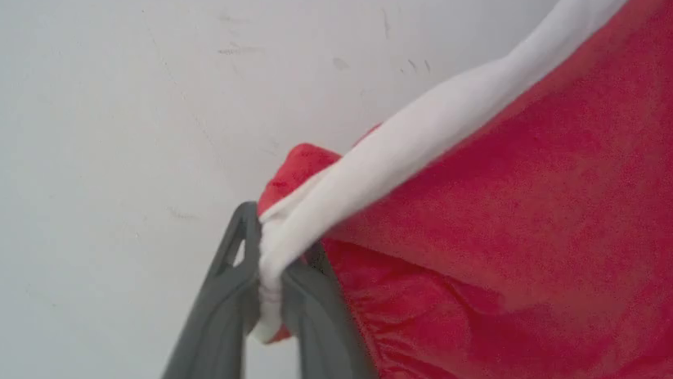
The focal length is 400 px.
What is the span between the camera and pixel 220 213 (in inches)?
12.67

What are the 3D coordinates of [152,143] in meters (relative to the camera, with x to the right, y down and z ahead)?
(-0.137, -0.034, 0.283)

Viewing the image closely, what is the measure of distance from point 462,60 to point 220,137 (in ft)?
0.804

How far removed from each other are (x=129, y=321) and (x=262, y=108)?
20.5cm

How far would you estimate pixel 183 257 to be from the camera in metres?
0.320

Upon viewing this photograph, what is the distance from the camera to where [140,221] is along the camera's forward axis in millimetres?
296

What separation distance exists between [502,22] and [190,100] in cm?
31.4

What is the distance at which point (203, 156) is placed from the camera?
0.301 metres

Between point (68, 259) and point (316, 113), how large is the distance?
225 mm

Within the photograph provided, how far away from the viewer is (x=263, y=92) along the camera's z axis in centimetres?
30.5

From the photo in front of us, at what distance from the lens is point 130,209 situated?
0.290 metres

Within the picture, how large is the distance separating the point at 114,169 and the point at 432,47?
0.291m

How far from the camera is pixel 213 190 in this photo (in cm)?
31.3

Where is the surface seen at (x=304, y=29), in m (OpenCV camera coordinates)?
(-0.025, -0.124, 0.303)

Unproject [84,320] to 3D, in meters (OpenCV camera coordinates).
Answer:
(-0.199, 0.105, 0.301)

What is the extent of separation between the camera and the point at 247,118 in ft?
1.007

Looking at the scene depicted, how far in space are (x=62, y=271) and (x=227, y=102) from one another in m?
0.180

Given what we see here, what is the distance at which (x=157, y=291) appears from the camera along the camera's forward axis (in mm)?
320
